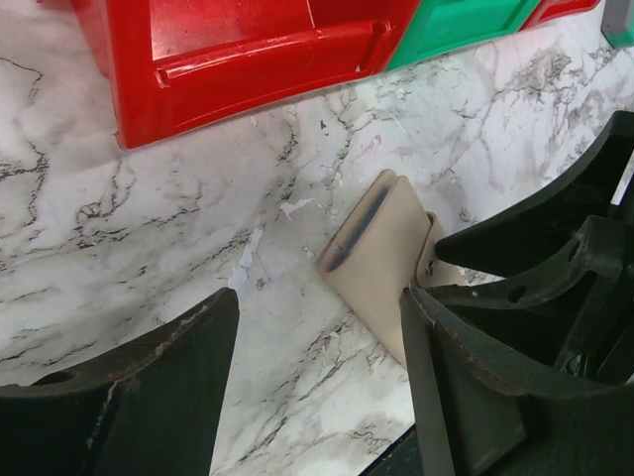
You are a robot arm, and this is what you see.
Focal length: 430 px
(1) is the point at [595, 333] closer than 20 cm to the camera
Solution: Yes.
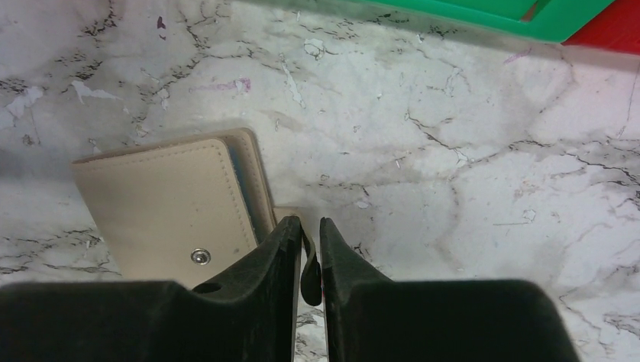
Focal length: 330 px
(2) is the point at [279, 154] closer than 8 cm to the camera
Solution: No.
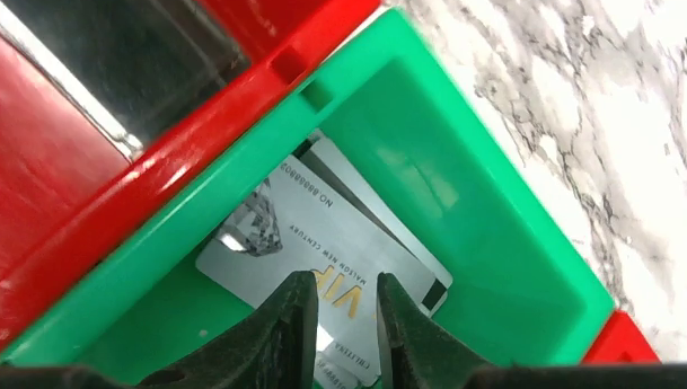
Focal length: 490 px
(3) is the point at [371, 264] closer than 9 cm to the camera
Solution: No.
